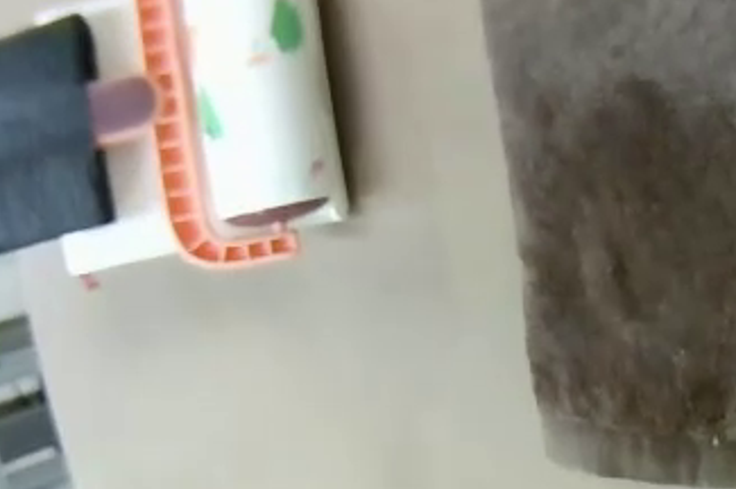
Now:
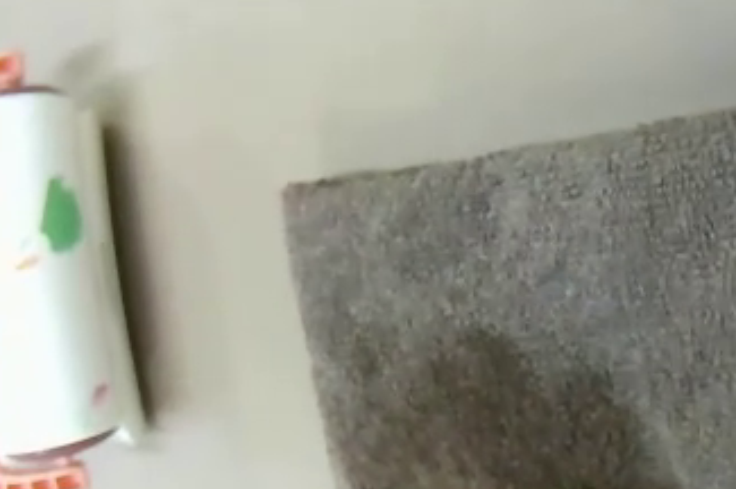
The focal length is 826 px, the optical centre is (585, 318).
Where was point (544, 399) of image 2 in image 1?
[683, 131]
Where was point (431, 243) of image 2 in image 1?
[596, 11]
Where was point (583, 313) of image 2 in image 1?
[712, 54]
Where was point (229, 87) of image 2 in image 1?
out of view
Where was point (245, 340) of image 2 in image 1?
[440, 122]
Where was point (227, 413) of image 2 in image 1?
[421, 185]
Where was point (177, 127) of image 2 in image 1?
out of view
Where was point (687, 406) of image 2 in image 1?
out of view
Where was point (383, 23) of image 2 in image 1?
out of view
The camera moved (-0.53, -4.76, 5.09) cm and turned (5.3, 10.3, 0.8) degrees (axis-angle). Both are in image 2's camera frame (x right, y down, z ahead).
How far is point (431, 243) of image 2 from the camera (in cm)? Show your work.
Match in image 1: (596, 11)
Lens distortion: too large to triangulate
Estimated depth ≈ 16.7 cm
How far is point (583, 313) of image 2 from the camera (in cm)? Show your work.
Match in image 1: (712, 54)
Lens distortion: too large to triangulate
Estimated depth ≈ 15.7 cm
